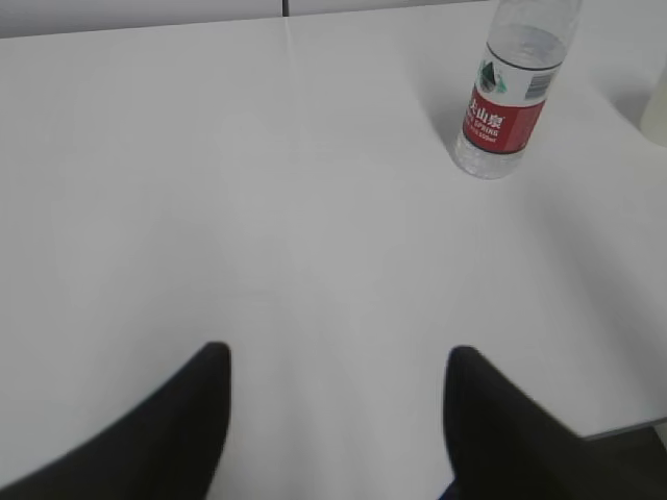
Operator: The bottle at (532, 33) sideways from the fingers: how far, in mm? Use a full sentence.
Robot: Seen from the wrist camera, the bottle at (532, 33) is offset from the fingertips by 141 millimeters right.
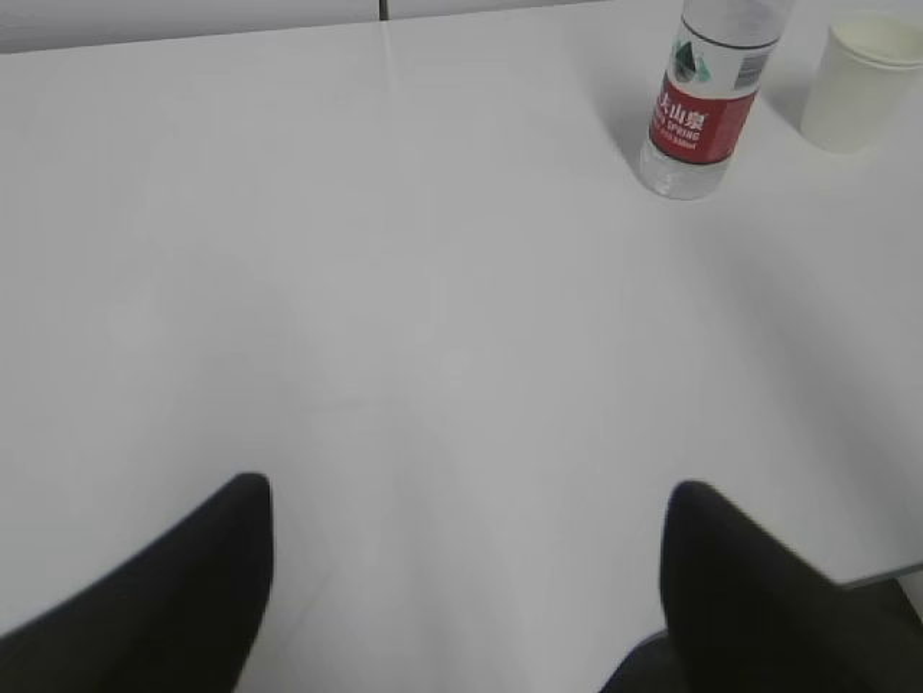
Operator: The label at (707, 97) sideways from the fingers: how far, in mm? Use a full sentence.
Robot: Seen from the wrist camera, the label at (707, 97) is offset from the fingertips by 137 millimeters right.
